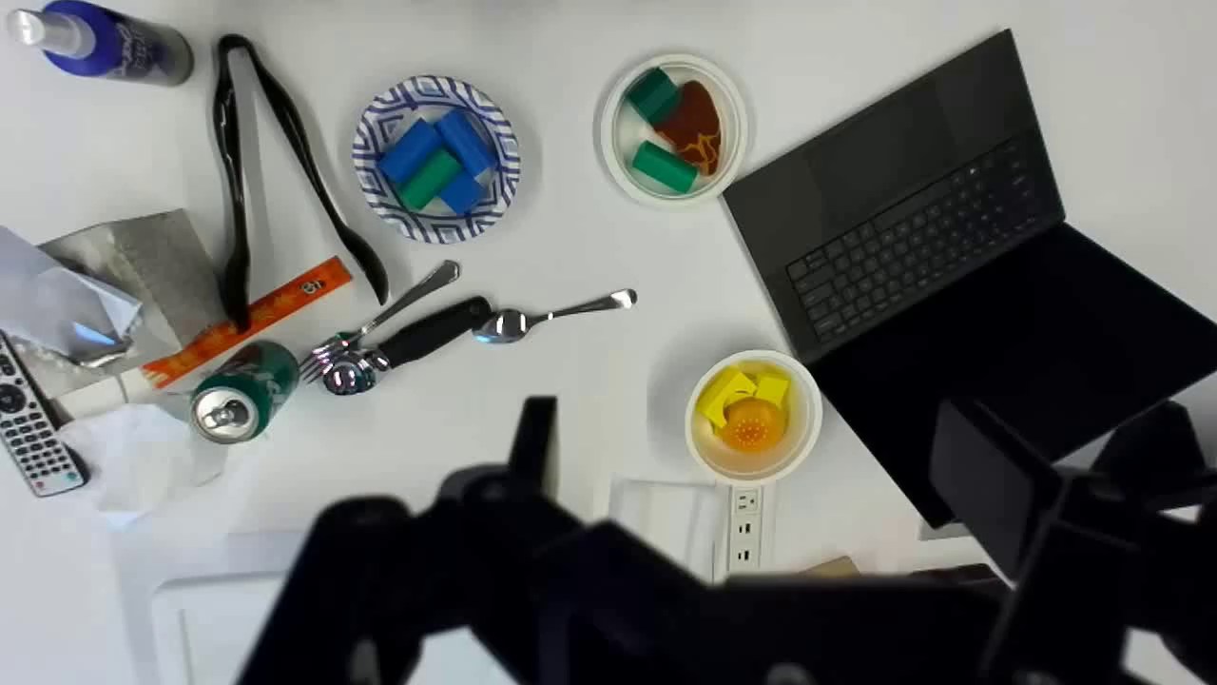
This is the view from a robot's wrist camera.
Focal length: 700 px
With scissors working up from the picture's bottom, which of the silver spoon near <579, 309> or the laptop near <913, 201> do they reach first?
The silver spoon.
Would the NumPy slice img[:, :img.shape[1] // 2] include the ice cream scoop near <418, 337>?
Yes.
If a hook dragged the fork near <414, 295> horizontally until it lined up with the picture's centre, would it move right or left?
Right.
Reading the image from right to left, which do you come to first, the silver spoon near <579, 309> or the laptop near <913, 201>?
The laptop.
